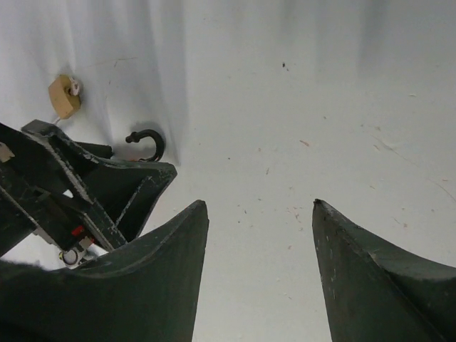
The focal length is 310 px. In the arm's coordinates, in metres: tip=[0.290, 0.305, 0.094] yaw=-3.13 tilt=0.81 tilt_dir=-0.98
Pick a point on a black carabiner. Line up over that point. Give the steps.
Black carabiner: pixel (137, 135)
Where the gripper would land: (315, 174)
Error right in the image ~ -0.167 m
Error up in the image ~ 0.019 m
Image right, in the arm's axes = (cos(yaw), sin(yaw)) = (cos(-3.13), sin(-3.13)) = (-1.000, -0.012)
Image up, in the arm's axes = (-sin(yaw), cos(yaw)) = (0.012, -1.000)
Move = error right * image right + error up * image up = -0.167 * (-1.000, -0.012) + 0.019 * (0.012, -1.000) = (0.167, -0.017) m
Target = tip + move = (0.290, 0.305) + (0.167, -0.017) = (0.457, 0.288) m
Distance to move = sqrt(0.167**2 + (-0.017)**2) = 0.168 m
Lined up before moving (within 0.02 m)? 0.168 >= 0.02, so no
